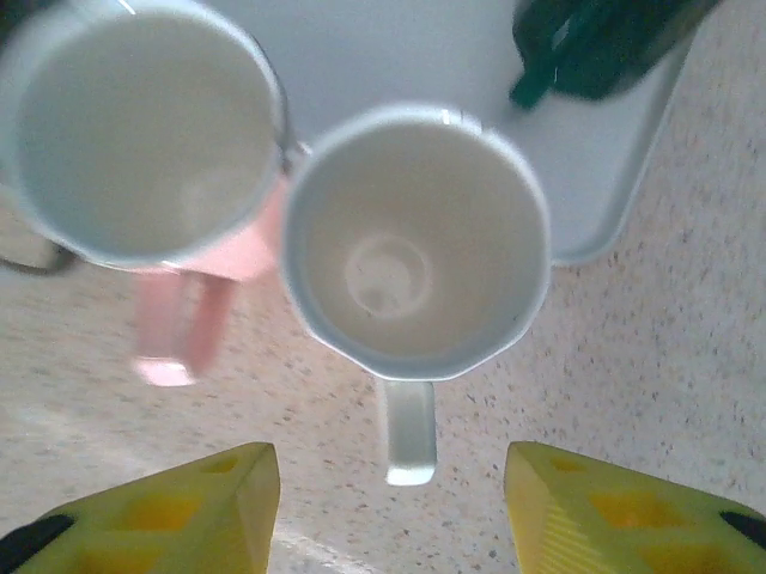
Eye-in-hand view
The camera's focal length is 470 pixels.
the white tray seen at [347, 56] left-right relation to gripper - Left
the white mug seen at [459, 202] relative offset (hand frame) - Right: 2.6cm; up: 2.4cm; forward: 10.6cm
the white tray up/down offset (gripper frame) - Up: 7.5cm
depth reading for the white tray - 25.7cm
